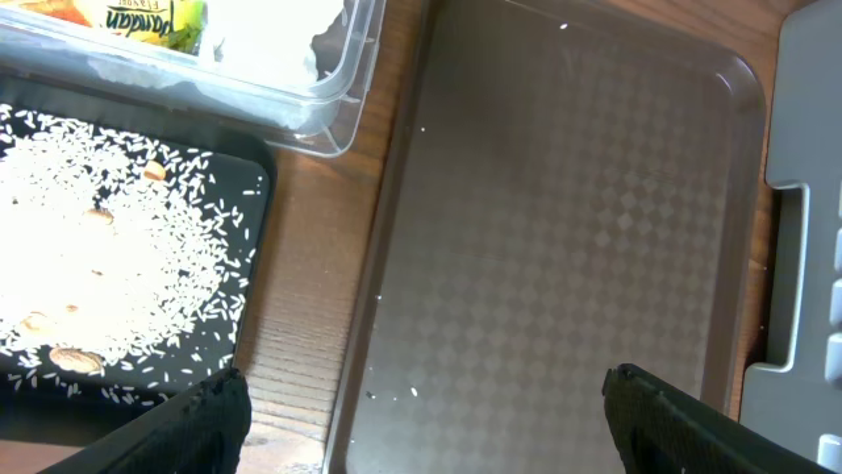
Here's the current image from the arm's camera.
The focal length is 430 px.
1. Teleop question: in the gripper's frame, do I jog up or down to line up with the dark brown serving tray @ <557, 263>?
Down.
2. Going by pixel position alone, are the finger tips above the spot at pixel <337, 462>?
Yes.
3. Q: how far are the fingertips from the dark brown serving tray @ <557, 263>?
About 25.3 cm.
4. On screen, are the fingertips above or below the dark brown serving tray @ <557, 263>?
Below.
